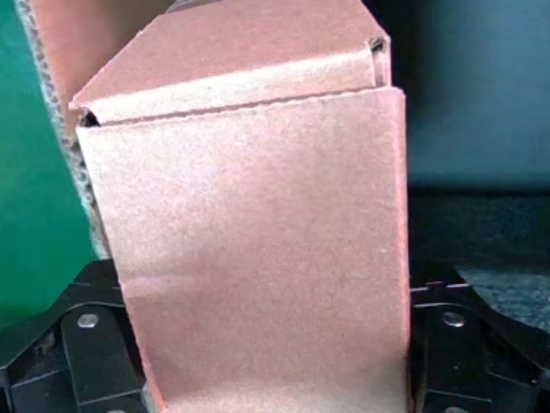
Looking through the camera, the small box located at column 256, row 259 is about 11.6 centimeters away.
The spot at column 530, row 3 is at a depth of 38.6 centimeters.
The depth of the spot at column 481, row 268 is 37.0 centimeters.
